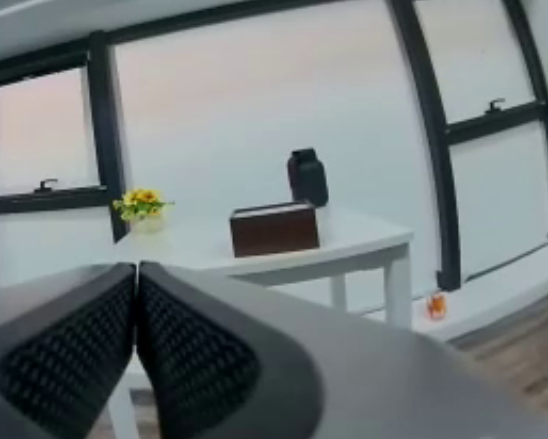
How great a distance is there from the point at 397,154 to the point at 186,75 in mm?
1198

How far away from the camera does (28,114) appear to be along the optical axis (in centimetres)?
141.6

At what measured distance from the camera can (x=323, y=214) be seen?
1.175m

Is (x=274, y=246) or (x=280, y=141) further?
(x=280, y=141)

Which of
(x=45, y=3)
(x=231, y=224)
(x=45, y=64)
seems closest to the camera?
(x=231, y=224)

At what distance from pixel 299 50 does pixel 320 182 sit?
2.681ft

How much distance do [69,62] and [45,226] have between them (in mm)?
972

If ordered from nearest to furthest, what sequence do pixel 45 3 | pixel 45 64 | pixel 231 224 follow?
pixel 231 224 < pixel 45 3 < pixel 45 64

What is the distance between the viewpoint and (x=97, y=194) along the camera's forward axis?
1511 millimetres

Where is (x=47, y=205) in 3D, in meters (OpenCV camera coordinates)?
(-1.206, -0.007, 1.506)

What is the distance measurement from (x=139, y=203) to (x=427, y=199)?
58.94 inches

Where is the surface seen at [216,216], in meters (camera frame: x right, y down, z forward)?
(-0.288, -0.011, 1.698)

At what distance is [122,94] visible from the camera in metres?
1.510

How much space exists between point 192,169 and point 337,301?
90.8 centimetres

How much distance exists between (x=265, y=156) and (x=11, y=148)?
1.484 m

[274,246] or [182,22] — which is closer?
[274,246]

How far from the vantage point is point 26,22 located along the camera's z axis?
105.7cm

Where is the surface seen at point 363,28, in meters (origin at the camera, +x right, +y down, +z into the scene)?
(0.558, -0.984, 1.651)

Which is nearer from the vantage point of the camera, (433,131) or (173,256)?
(173,256)

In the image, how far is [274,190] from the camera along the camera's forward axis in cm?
171.7

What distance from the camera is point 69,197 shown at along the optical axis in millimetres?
1500

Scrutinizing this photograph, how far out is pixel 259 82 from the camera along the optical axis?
1611 mm

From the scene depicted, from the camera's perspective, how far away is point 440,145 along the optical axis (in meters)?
1.732
